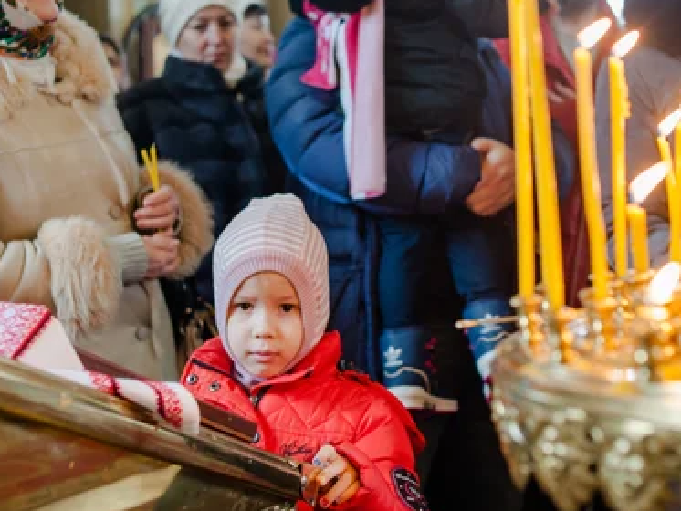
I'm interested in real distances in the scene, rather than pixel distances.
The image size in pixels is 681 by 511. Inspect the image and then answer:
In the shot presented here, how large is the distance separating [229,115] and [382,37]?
20.6 inches

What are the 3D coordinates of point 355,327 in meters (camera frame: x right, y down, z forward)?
(0.04, 0.18, 2.75)

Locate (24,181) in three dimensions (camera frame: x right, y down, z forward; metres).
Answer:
(-0.63, -0.15, 2.29)

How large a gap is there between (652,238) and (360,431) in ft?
3.19

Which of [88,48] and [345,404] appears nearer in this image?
[345,404]

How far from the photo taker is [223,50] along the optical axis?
307 centimetres

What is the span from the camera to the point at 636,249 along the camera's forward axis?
35.4 inches

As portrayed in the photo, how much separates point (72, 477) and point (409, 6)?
1876 millimetres

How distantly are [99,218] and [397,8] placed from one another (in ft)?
2.87

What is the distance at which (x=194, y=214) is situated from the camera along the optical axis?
8.61 ft

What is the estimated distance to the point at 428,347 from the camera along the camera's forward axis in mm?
2749

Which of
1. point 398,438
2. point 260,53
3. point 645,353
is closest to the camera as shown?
point 645,353

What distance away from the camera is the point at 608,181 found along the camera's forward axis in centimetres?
246

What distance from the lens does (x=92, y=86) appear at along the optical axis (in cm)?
249

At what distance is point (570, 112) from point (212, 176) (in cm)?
94

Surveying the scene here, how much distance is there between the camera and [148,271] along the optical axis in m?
2.46

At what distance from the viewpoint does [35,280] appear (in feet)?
7.28

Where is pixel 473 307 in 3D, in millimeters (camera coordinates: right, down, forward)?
(329, 129, 2748)

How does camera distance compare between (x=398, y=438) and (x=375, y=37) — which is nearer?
(x=398, y=438)

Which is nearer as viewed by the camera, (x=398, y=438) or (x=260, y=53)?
(x=398, y=438)

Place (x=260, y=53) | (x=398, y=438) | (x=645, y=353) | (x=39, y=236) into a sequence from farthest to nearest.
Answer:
1. (x=260, y=53)
2. (x=39, y=236)
3. (x=398, y=438)
4. (x=645, y=353)

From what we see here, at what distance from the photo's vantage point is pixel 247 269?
5.88 feet

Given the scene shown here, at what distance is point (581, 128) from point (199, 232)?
6.20ft
